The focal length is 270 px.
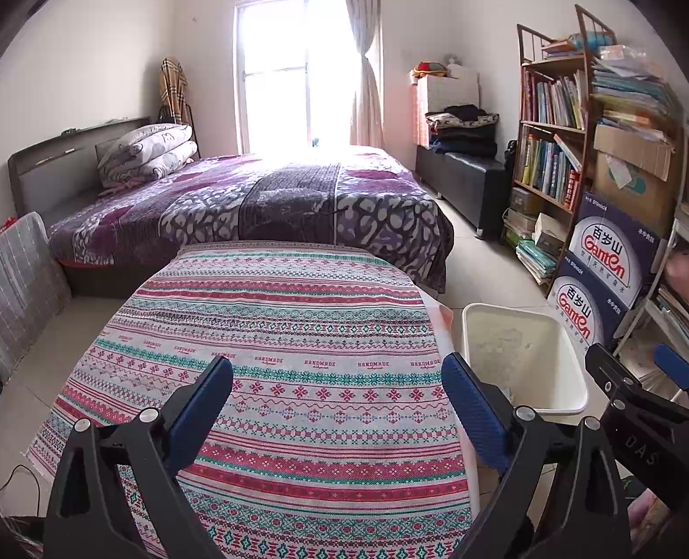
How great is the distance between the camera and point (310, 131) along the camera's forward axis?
240.9cm

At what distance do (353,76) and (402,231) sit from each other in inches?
90.59

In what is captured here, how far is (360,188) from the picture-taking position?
30.03 inches

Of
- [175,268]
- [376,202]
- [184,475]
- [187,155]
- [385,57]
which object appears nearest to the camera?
[184,475]

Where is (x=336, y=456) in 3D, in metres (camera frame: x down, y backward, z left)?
(0.183, -0.238, 0.007)

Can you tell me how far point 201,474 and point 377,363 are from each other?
0.853 feet

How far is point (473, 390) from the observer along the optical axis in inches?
3.26

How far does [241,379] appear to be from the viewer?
0.320 m

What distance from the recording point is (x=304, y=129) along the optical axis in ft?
7.927

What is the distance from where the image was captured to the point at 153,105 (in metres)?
1.702

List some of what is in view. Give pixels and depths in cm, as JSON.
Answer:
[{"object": "purple bed", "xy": [255, 205], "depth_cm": 68.5}, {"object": "patterned tablecloth", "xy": [272, 328], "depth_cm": 40.5}]

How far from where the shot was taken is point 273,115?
7.642 ft

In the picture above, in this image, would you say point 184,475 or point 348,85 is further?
point 348,85

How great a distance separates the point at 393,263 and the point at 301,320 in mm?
350

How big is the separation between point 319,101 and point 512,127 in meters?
1.801

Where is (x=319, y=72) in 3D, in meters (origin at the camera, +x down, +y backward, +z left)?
(-2.024, -2.072, 0.231)

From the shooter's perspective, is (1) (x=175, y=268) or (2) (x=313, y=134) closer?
(1) (x=175, y=268)

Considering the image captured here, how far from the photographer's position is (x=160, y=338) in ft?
1.212
